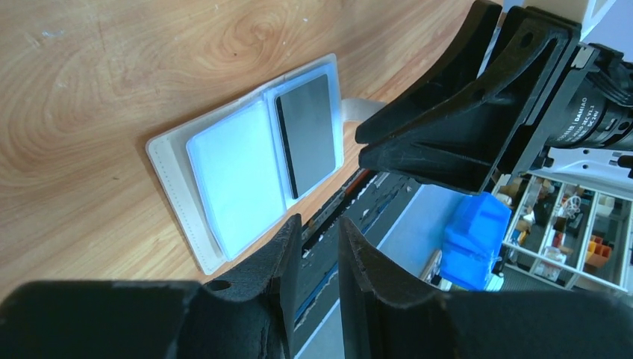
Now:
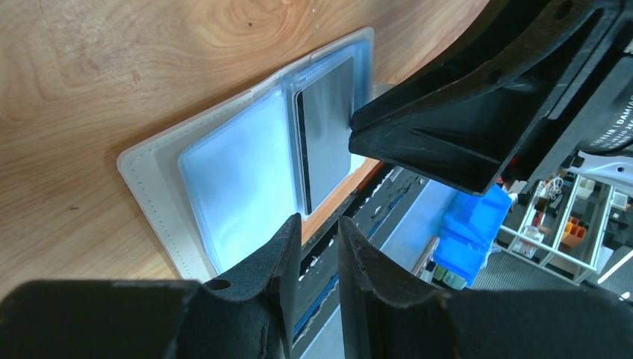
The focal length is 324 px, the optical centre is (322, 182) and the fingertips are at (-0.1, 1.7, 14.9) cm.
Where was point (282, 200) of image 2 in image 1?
[269, 184]
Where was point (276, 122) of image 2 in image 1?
[261, 123]
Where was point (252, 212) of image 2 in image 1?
[245, 194]
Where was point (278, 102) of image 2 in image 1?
[261, 108]
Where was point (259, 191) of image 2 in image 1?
[250, 174]
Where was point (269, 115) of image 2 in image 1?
[254, 118]
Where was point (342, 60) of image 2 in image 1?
[313, 78]
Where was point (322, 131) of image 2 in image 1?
[301, 131]
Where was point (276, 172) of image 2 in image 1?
[263, 164]
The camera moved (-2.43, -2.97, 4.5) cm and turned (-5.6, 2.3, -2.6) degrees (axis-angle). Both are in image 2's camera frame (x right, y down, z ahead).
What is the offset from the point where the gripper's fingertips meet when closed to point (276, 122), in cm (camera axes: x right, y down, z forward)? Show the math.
Match in image 1: (261, 123)
Lens distortion: small
Without the rotation = (261, 123) rotated by (5.6, -2.3, 2.6) degrees = (249, 86)
Parallax in y = 86 - 122 = -36 px
Pixels from centre = 86 - 182 = -96 px
Depth = (focal length * move down - pixels from centre * move ahead) / parallax = (324 * (-2.97) - (-96) * 4.5) / (-36) = (-962.28 - (-432)) / (-36) = -530.28 / (-36) = 14.7 cm
Right of the camera = (x - centre x) * depth / focal length = (276 - 322) * 14.7 / 324 = -2.1 cm
Down from the camera = (y - centre y) * depth / focal length = (122 - 182) * 14.7 / 324 = -2.7 cm
Offset = (right, down, depth) - fingertips = (-2.1, -2.7, 14.7) - (-0.1, 1.7, 14.9) = (-2.0, -4.4, -0.2) cm
If I closed now, would that point be between the fingertips? no
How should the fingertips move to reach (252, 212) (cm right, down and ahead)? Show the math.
Match in image 1: (245, 194)
Lens distortion: small
Without the rotation = (245, 194) rotated by (5.6, -2.3, 2.6) degrees = (231, 158)
Parallax in y = 158 - 212 = -54 px
Pixels from centre = 158 - 182 = -24 px
Depth = (focal length * move down - pixels from centre * move ahead) / parallax = (324 * (-2.97) - (-24) * 4.5) / (-54) = (-962.28 - (-108)) / (-54) = -854.28 / (-54) = 15.8 cm
Right of the camera = (x - centre x) * depth / focal length = (252 - 322) * 15.8 / 324 = -3.4 cm
Down from the camera = (y - centre y) * depth / focal length = (212 - 182) * 15.8 / 324 = 1.5 cm
Offset = (right, down, depth) - fingertips = (-3.4, 1.5, 15.8) - (-0.1, 1.7, 14.9) = (-3.3, -0.2, 0.9) cm
If I closed now, would that point be between the fingertips? maybe
